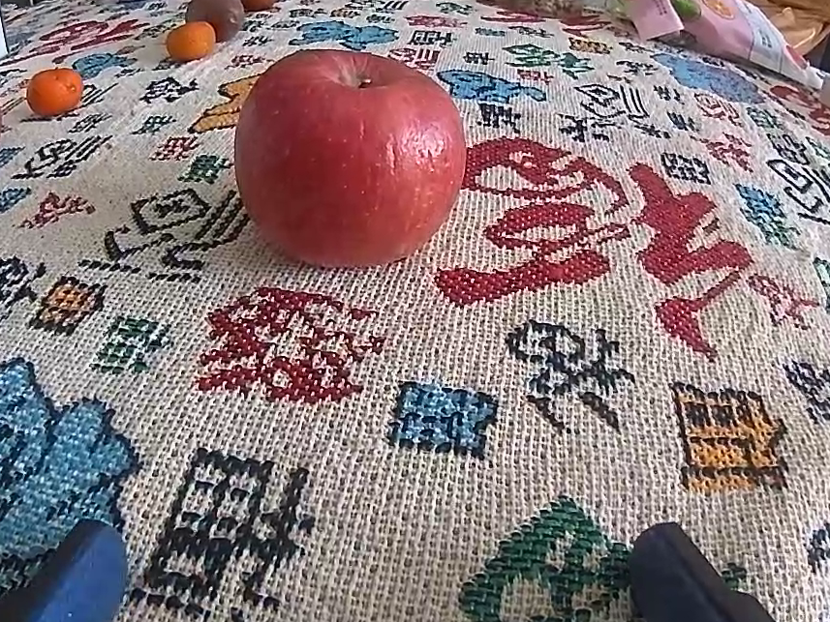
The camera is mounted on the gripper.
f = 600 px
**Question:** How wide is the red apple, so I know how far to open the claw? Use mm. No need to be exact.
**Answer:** 62mm.

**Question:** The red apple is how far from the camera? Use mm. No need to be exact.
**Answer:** 138mm.

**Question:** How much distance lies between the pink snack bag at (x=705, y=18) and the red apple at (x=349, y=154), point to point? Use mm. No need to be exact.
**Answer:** 429mm.

